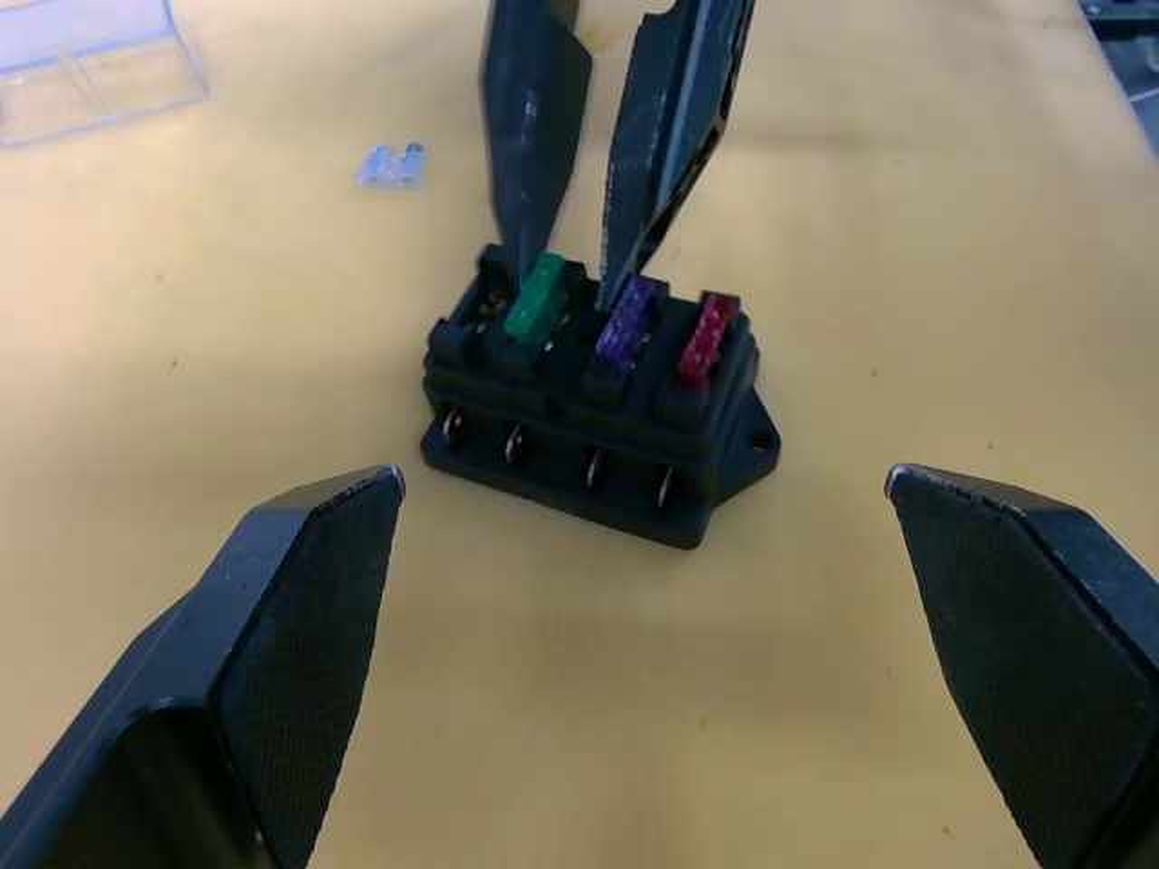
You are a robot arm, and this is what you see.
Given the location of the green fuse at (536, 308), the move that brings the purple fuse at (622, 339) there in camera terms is 16 millimetres to the left, 6 millimetres up and 3 millimetres forward.
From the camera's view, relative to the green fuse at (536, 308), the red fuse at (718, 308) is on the right.
